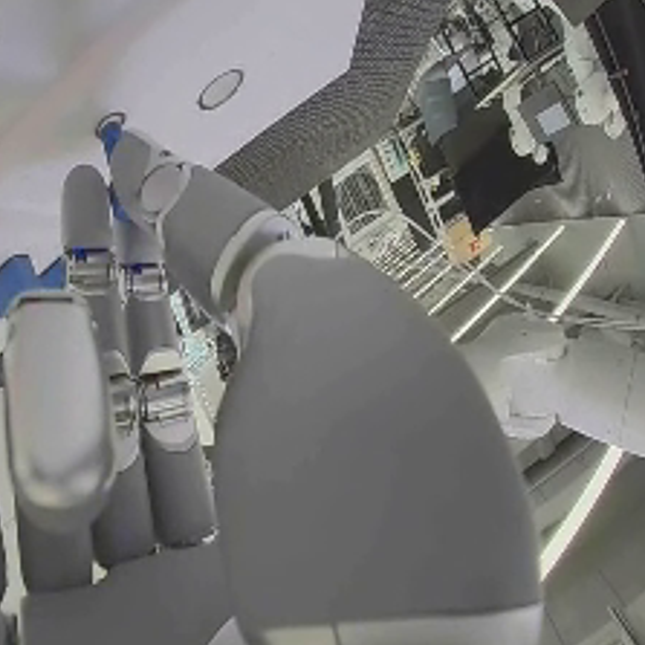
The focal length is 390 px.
Does the spot at pixel (322, 117) appear closer to the camera than the spot at pixel (10, 140) in this picture? Write 1 for yes and 0 for no. Answer: 0
What's the z-distance of the spot at pixel (362, 85) from the camera? Roughly is fine. Write numbers in words. Answer: Thirty centimetres
From the camera, how far is the spot at pixel (530, 403)? Roughly is fine. Write numbers in words. Answer: Forty-five centimetres
Find which of the spot at pixel (13, 284) and the spot at pixel (530, 368) lies farther from the camera. Answer: The spot at pixel (530, 368)
Estimate the distance from the camera to the spot at pixel (545, 394). Roughly is fine. Write numbers in words. Answer: Forty-four centimetres
Measure the spot at pixel (530, 368) to the spot at pixel (530, 403), straight line. Roughly is fine. Write numbers in words. Answer: Four centimetres
